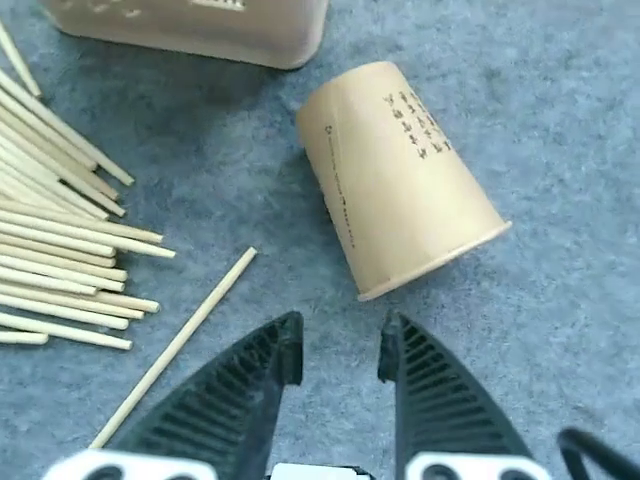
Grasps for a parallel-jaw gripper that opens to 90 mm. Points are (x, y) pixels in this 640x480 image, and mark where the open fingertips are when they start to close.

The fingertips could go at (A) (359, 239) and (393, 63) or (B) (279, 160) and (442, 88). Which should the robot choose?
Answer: B

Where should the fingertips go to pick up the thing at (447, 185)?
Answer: [[304, 212], [469, 134]]

